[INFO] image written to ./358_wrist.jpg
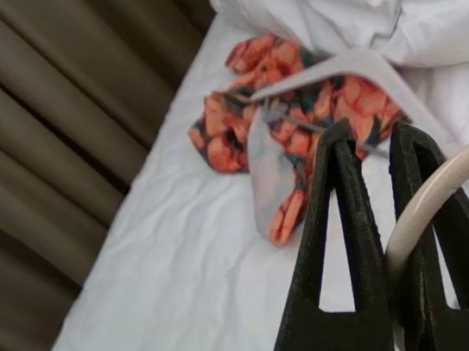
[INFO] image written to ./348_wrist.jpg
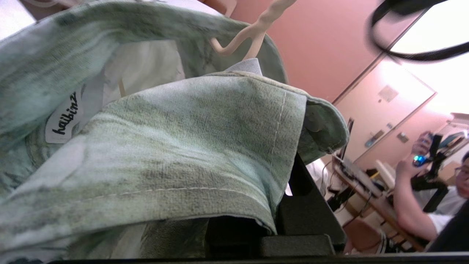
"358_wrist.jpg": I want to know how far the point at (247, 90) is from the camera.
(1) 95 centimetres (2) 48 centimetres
1
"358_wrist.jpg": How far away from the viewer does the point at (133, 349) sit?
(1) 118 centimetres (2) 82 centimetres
2
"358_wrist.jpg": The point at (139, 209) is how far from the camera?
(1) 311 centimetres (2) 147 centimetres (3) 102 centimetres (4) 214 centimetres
3
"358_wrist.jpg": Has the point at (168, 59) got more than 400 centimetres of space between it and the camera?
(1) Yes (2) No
2
